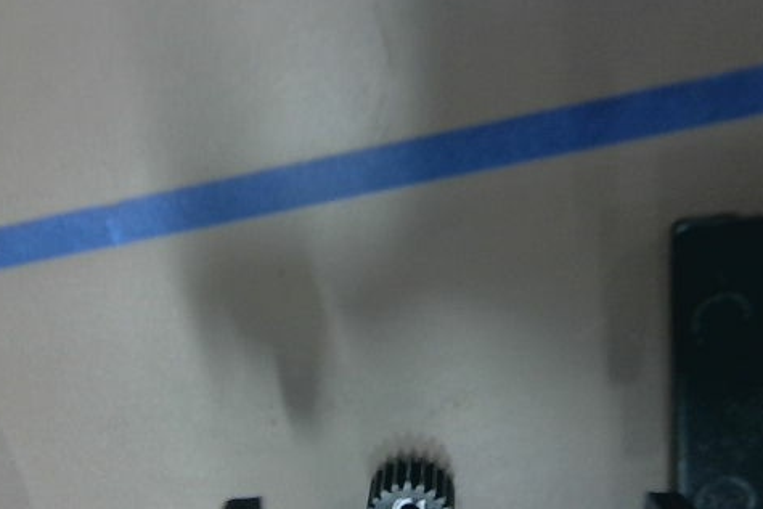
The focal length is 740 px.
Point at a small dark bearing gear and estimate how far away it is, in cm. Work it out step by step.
Position in the image: (412, 508)
Opposite edges: (368, 506), (453, 506)
Size in pixels = 453 - 368 = 85 px
Actual size: about 2.1 cm
Distance from the camera = focal length * actual size / size in pixels = 740 * 2.1 / 85 = 18.3 cm
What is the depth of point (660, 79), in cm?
15.5
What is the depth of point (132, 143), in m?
0.166
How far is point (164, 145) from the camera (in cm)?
16.6
